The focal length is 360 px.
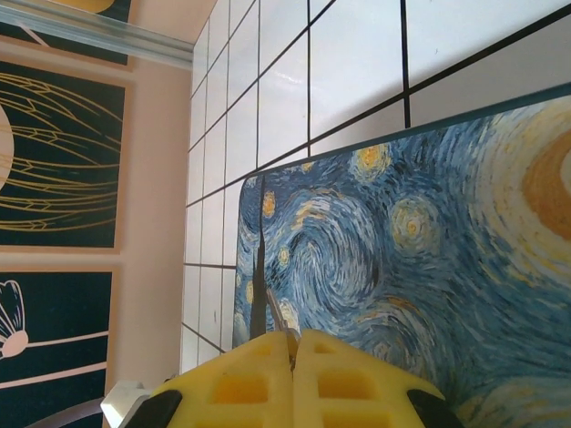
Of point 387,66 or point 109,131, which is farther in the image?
point 109,131

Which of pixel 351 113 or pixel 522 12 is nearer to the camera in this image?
pixel 522 12

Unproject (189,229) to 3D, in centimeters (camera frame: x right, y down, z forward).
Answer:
(-16.1, 2.7, 60.5)

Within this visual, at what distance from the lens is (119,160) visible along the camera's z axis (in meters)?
0.67

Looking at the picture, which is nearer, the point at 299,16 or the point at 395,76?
the point at 395,76

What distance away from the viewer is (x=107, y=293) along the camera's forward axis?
2.068 feet

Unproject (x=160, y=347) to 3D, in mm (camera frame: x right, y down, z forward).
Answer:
(-230, 246, 656)

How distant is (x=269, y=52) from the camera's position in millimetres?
362

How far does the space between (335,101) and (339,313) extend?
18.1 centimetres

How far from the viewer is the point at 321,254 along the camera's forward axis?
0.409 ft

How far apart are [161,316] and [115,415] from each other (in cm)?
52.8

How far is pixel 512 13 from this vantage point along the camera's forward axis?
14.8 centimetres

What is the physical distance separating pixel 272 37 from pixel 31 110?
49.2 cm

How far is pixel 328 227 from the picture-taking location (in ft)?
0.40

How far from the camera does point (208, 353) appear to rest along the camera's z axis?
475 millimetres

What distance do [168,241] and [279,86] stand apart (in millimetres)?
442

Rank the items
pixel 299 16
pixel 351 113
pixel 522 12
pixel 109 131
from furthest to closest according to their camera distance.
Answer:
pixel 109 131
pixel 299 16
pixel 351 113
pixel 522 12

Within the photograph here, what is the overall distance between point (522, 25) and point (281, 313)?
15.2cm

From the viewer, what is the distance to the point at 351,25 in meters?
0.24

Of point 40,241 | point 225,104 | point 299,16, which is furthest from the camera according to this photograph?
point 40,241

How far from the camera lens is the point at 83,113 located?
648 mm

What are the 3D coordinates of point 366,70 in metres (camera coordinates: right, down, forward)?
(0.051, -0.090, 0.227)

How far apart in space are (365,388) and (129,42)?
77.4 centimetres
